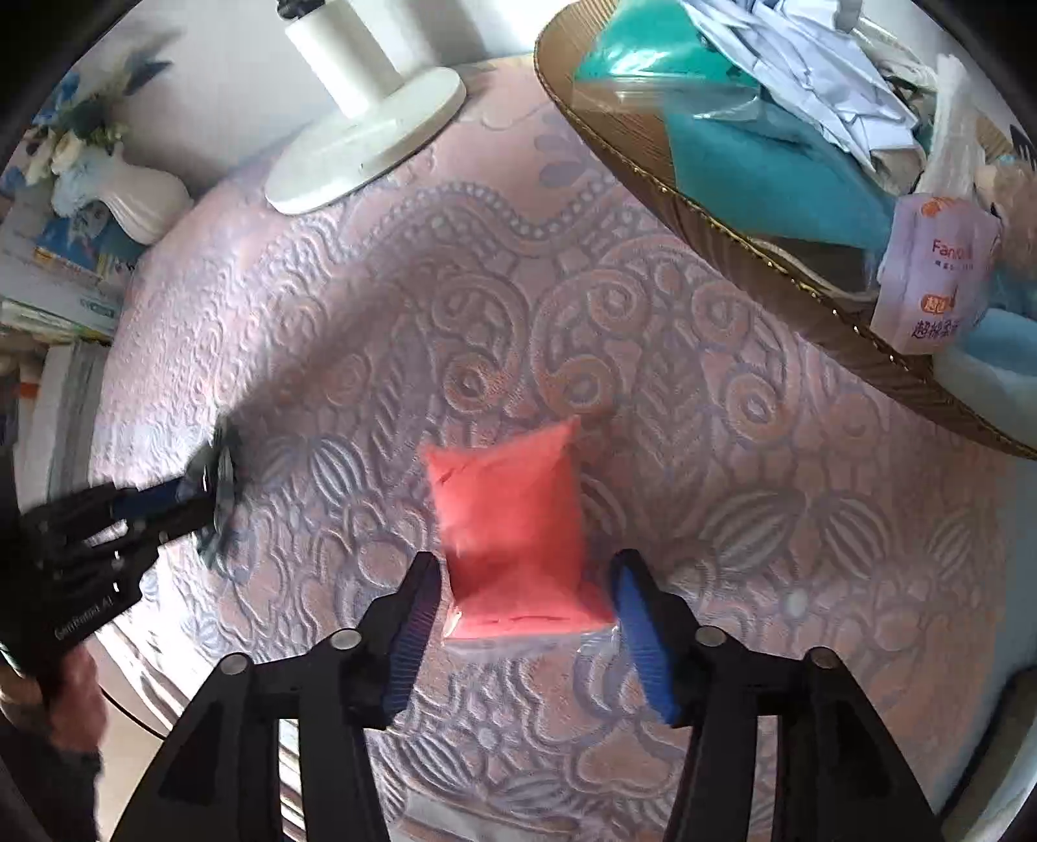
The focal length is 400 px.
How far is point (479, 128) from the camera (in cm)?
17.4
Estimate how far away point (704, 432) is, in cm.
12.3
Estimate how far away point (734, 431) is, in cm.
12.0
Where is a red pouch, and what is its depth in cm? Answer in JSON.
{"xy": [509, 515], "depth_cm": 11.4}
